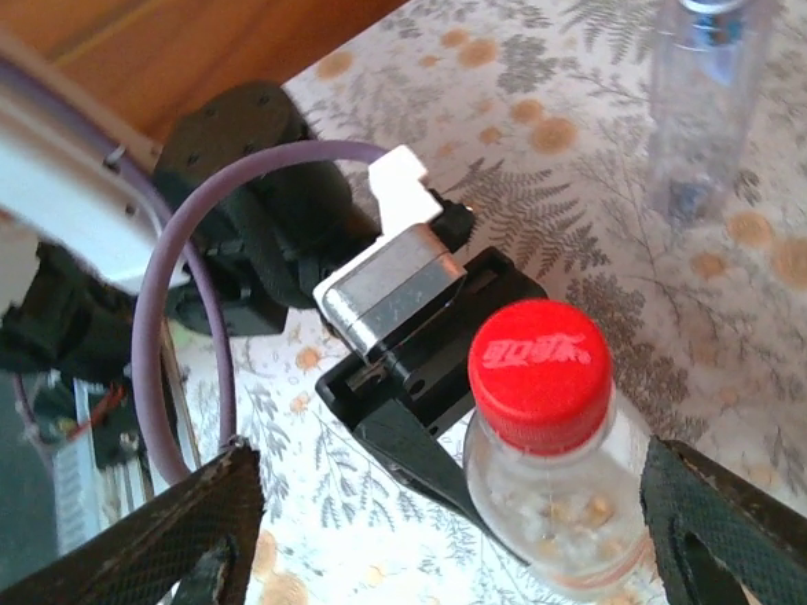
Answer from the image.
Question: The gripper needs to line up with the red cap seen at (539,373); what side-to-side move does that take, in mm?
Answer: 17 millimetres right

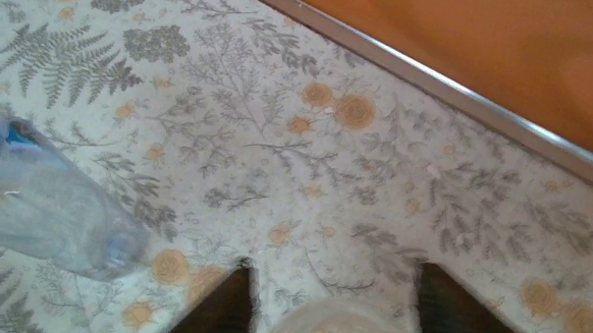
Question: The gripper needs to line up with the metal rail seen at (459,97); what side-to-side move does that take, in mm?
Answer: 130 millimetres right

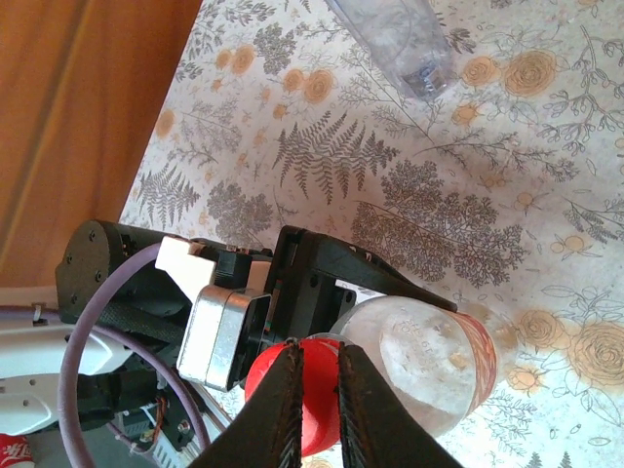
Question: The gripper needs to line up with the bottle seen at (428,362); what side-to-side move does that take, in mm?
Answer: 44 millimetres right

